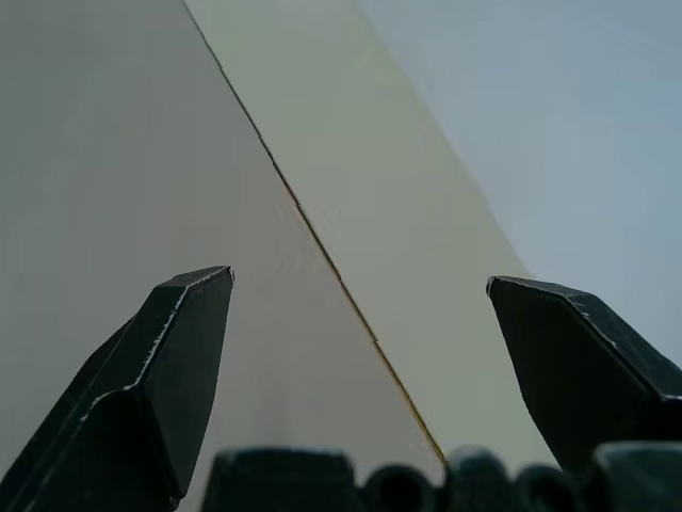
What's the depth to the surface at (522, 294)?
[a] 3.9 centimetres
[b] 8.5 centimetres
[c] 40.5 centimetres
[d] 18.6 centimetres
b
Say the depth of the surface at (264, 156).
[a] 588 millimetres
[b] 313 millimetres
b
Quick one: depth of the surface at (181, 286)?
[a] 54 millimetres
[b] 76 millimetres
b
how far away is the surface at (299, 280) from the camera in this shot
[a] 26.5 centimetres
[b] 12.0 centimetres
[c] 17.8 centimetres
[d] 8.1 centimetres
a
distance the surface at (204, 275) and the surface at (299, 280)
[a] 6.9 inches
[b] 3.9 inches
a
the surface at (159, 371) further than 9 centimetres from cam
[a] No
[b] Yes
a
